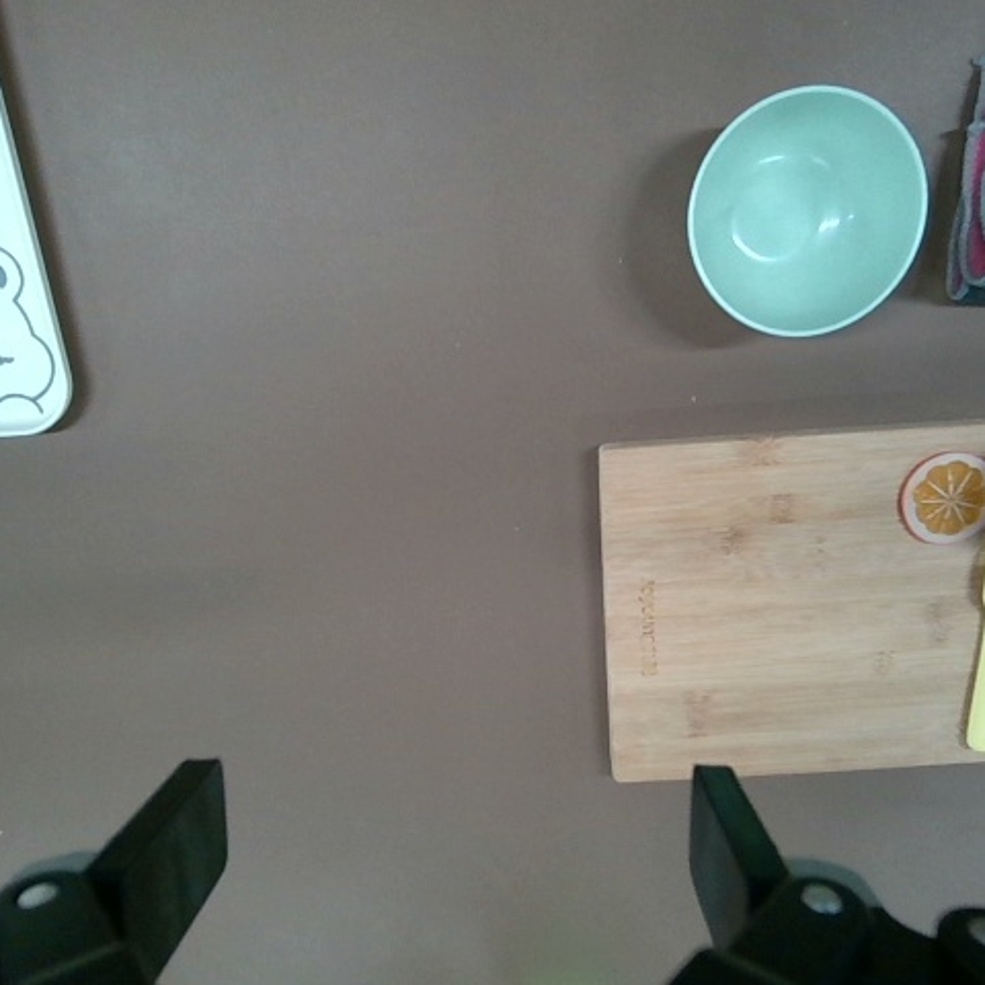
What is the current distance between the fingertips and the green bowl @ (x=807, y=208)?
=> 15.4 in
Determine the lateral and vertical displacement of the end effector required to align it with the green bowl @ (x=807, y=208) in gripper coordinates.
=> 6.8 in right, then 7.3 in up
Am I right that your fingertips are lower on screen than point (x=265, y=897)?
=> no
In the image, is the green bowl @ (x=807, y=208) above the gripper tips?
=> yes
